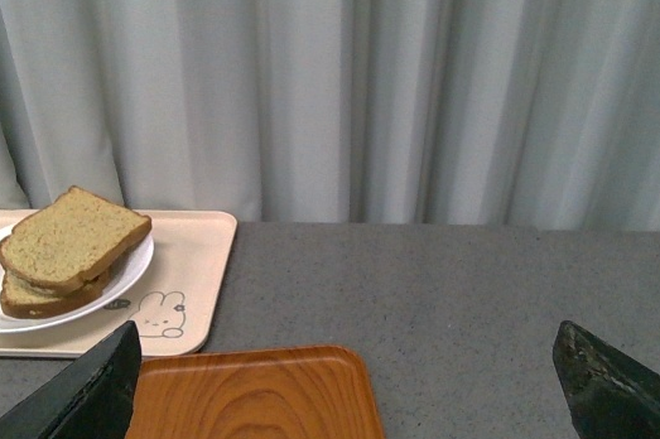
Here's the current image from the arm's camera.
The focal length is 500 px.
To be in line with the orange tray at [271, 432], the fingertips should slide 2.8cm to the left.
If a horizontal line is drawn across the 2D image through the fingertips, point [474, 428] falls below it.
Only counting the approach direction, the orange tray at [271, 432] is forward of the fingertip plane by 19.1cm.
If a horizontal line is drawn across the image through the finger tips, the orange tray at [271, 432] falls below it.
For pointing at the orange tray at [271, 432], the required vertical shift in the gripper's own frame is down.
